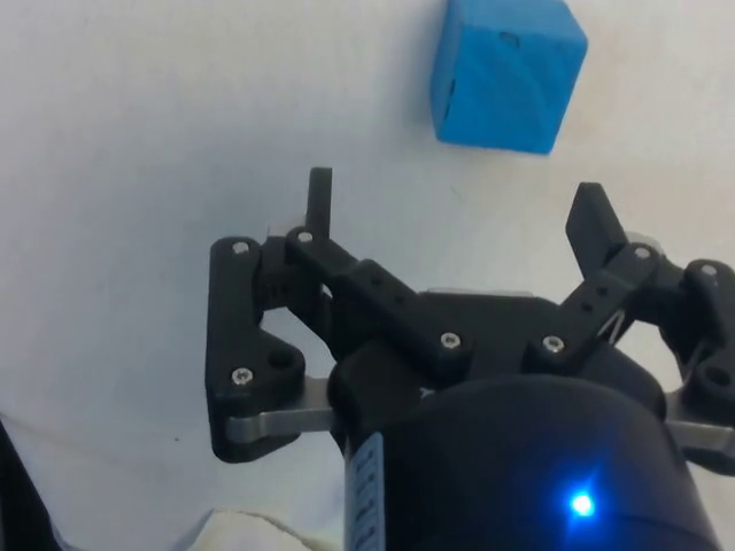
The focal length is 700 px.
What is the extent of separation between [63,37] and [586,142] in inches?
9.94

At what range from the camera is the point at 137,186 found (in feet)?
1.217

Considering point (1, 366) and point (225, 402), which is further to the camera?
point (1, 366)

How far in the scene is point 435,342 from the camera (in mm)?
134

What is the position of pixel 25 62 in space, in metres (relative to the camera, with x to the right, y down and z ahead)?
(-0.161, -0.106, 0.330)

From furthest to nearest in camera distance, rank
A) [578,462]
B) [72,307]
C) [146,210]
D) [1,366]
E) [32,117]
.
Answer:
[1,366], [72,307], [146,210], [32,117], [578,462]

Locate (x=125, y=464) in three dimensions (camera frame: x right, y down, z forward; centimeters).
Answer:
(-18.2, 13.2, 52.4)

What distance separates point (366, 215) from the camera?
14.93 inches

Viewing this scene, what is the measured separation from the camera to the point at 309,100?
338 mm

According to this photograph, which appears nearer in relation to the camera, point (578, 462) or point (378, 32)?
point (578, 462)

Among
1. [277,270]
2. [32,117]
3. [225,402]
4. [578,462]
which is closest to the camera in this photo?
[578,462]

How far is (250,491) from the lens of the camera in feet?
1.783

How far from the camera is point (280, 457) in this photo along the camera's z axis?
1.689 feet

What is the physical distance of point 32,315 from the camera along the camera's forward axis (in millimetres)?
431

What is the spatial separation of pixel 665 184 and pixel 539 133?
0.364 ft

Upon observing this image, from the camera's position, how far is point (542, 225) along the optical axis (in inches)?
15.01

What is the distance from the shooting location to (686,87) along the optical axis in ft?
1.083

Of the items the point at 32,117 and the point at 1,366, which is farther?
the point at 1,366

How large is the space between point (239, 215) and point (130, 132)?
0.068 m

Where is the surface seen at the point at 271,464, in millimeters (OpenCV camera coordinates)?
(-73, 131, 520)

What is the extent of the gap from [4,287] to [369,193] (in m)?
0.227

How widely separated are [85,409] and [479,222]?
0.988ft

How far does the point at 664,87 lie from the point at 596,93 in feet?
0.102
